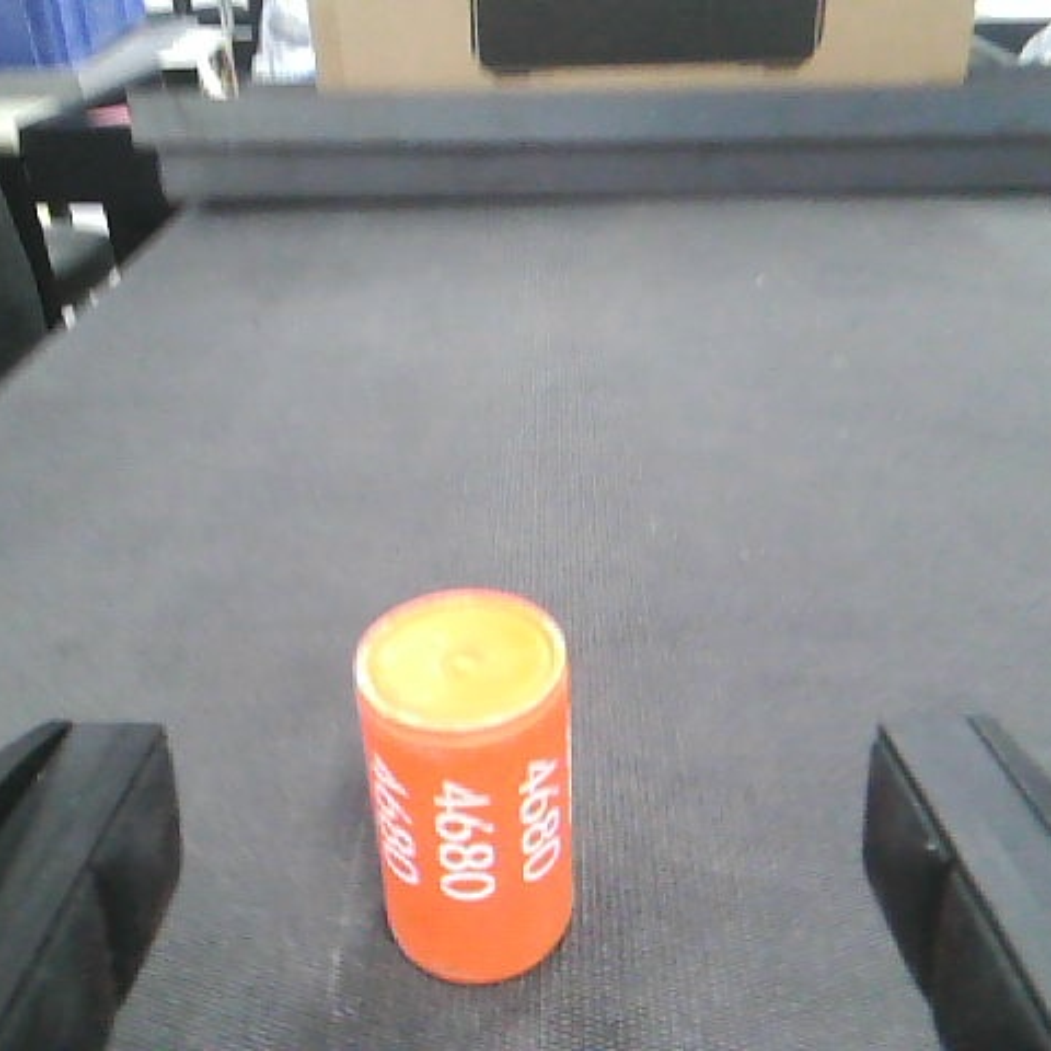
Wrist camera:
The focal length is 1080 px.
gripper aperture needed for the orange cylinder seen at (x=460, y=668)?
My estimate is 4 centimetres.
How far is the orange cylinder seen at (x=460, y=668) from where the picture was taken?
22 centimetres, roughly.
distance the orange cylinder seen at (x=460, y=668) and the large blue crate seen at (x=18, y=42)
130 centimetres or so.
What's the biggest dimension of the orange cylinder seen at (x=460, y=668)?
That's around 9 centimetres.
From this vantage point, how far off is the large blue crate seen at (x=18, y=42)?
It's 126 centimetres away.
